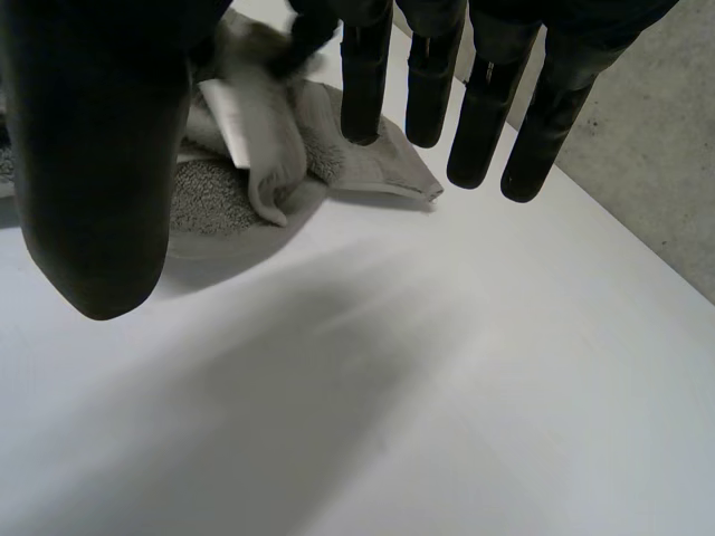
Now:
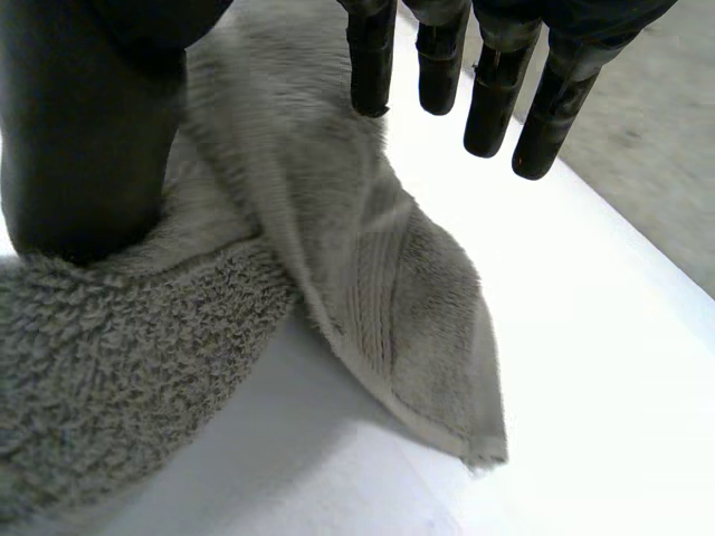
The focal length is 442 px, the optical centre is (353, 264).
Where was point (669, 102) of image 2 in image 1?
[624, 95]
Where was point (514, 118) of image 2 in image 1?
hidden
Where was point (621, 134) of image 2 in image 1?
[586, 124]
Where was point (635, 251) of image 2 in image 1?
[597, 223]
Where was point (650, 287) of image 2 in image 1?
[607, 250]
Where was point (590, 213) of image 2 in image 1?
[558, 191]
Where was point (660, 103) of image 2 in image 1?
[617, 96]
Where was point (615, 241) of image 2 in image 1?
[578, 214]
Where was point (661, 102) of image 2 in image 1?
[618, 95]
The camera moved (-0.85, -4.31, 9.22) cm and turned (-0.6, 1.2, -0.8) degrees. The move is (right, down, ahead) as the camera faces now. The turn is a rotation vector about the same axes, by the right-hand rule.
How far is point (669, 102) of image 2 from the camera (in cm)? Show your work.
Match in image 1: (624, 95)
Lens distortion: small
With the camera's turn undone = (624, 95) rotated by (0.6, -1.2, 0.8) degrees = (615, 96)
Parallax in x = 615 - 669 = -54 px
Pixels from centre = 615 - 353 = 262 px
Depth = (focal length × move right - pixels from centre × move ahead) / parallax = (442 × (-0.85) - 262 × 9.22) / (-54) = (-375.7 - 2415.64) / (-54) = -2791.34 / (-54) = 51.7 cm
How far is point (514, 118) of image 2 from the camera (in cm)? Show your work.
Match in image 1: hidden, so can't triangulate
Estimated depth ≈ 61.7 cm
